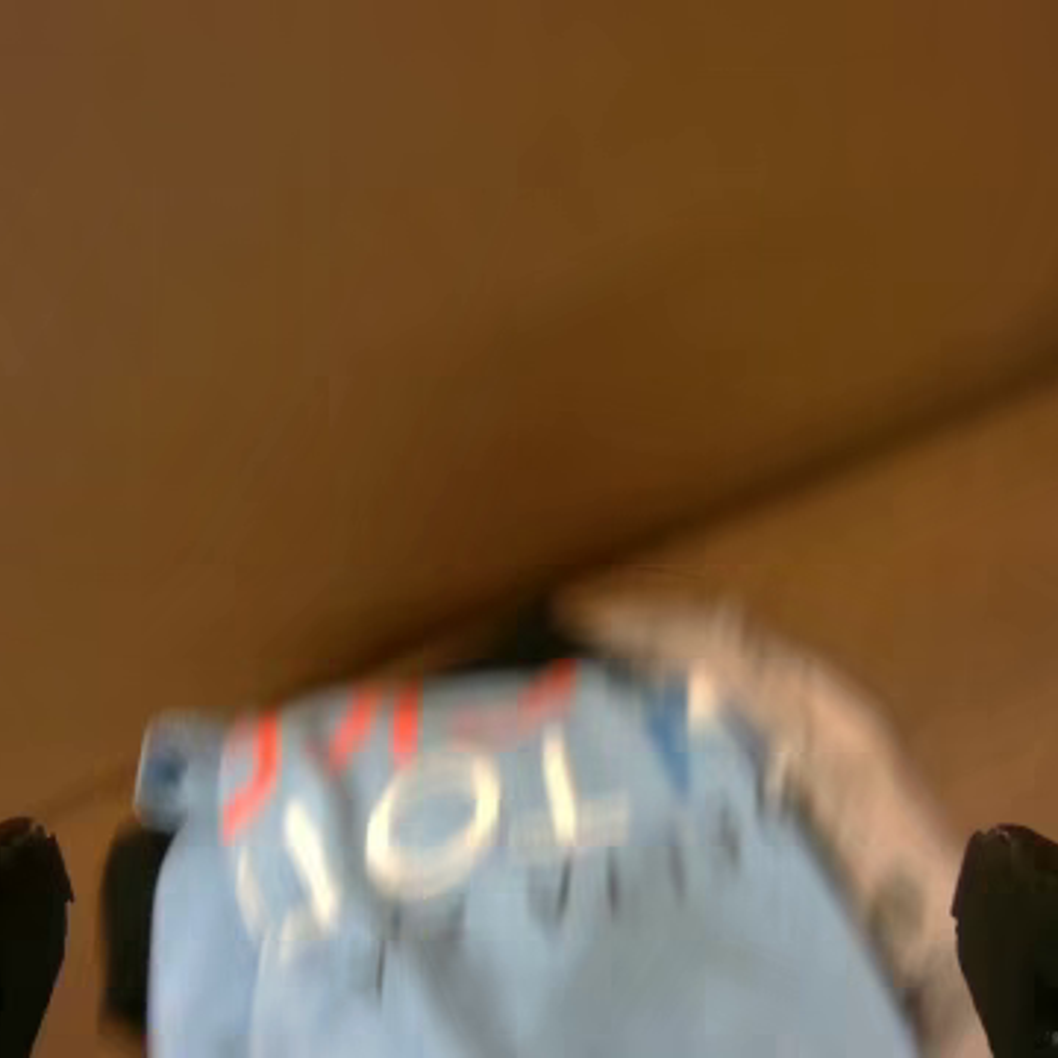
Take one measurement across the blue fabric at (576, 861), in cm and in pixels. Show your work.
Actual size ≈ 19.0 cm
Opposite edges: (168, 861), (815, 861)
Size in the image = 815 - 168 = 647 px
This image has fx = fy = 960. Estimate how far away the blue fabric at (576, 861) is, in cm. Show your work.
Depth = focal length · actual size / size in the image = 960 · 19.0 / 647 = 28.2 cm
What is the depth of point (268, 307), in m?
0.294
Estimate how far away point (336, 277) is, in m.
0.294
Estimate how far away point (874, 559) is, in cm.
44.5
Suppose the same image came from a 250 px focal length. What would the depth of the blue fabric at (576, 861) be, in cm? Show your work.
Depth = focal length · actual size / size in the image = 250 · 19.0 / 647 = 7.3 cm
